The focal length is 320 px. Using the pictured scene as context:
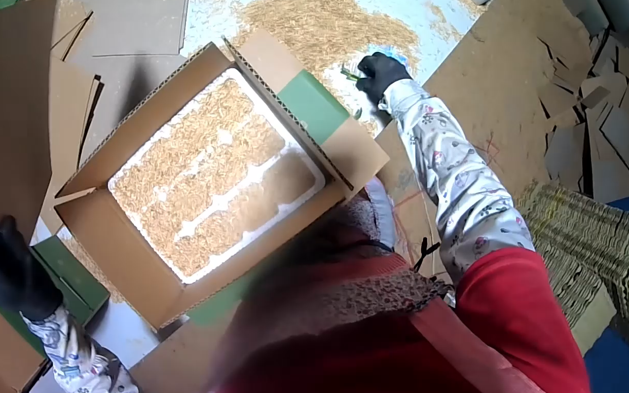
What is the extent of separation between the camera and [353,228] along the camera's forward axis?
20.91 inches

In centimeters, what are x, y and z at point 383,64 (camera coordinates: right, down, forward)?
(10.8, -19.6, 44.0)

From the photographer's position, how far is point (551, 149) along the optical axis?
4.529 ft

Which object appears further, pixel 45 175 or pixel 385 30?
pixel 385 30

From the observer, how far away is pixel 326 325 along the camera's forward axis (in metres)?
0.23

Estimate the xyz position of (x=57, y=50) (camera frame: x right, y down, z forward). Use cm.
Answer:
(-51.3, -28.0, 42.6)

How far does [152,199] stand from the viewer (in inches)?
14.66

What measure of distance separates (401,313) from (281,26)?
0.47m

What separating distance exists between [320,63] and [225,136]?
240 mm

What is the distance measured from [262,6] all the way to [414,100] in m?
0.31

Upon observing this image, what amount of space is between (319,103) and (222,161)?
16.8cm

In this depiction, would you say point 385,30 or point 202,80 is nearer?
point 202,80

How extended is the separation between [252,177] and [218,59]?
149mm

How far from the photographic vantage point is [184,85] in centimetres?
34.1

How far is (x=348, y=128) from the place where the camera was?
0.45 m

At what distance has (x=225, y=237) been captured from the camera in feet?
1.28

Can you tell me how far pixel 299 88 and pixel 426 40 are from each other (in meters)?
0.28

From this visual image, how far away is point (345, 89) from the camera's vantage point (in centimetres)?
52.5

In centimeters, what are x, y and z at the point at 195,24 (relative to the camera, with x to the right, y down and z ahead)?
(-21.1, -30.5, 47.6)

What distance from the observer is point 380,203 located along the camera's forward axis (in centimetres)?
61.1
